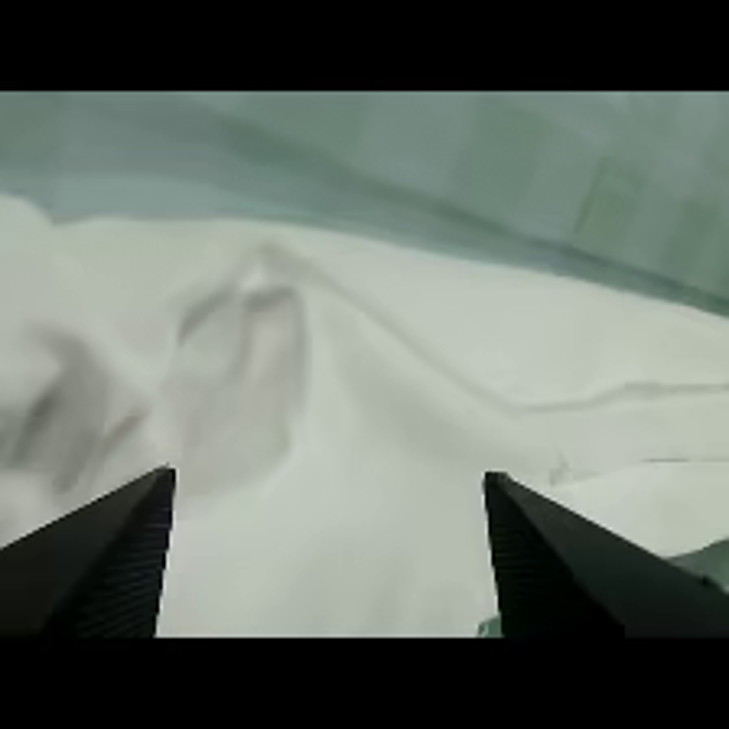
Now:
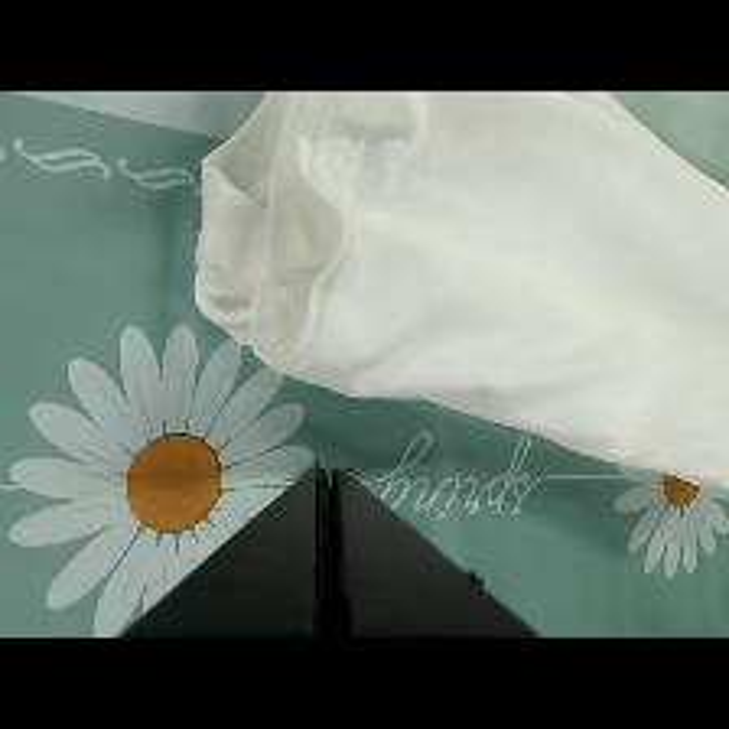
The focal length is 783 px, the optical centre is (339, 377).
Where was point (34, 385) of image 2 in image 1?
out of view
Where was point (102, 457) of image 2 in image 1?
out of view
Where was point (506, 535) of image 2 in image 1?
out of view
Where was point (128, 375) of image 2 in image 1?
out of view
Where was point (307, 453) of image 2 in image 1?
out of view
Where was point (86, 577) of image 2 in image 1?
out of view
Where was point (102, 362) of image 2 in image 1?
out of view
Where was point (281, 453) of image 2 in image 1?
out of view
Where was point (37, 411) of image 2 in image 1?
out of view
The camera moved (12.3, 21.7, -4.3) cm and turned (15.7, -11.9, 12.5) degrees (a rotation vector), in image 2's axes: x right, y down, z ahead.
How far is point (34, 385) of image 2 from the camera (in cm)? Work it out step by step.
Same point in image 1: out of view, so can't triangulate
Depth by eye ≈ 26.8 cm
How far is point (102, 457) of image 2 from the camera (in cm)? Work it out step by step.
Same point in image 1: out of view, so can't triangulate
Depth by eye ≈ 28.1 cm
